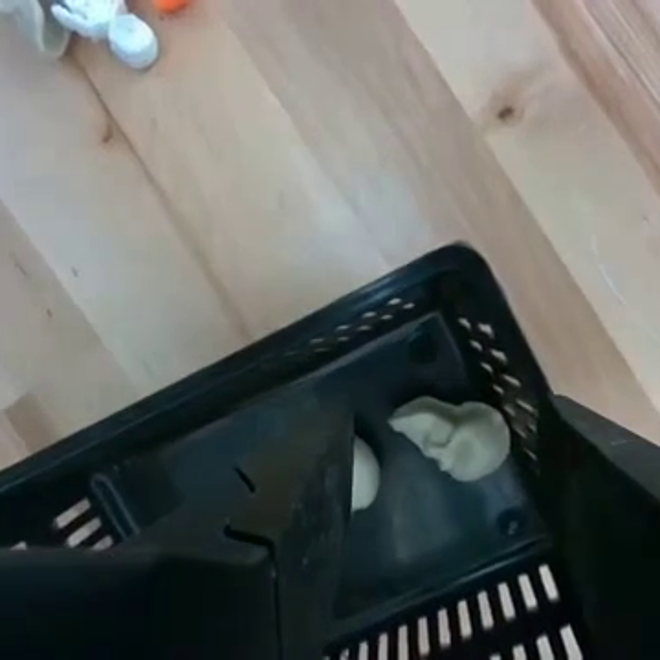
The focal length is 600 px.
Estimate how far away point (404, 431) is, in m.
0.18
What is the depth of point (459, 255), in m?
0.12
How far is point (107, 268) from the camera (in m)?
0.19
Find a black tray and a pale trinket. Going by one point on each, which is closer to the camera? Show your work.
Black tray: pixel (244, 369), depth ≈ 13.2 cm
Pale trinket: pixel (453, 440), depth ≈ 16.9 cm
Depths: 13.2 < 16.9
Closer to the camera: black tray
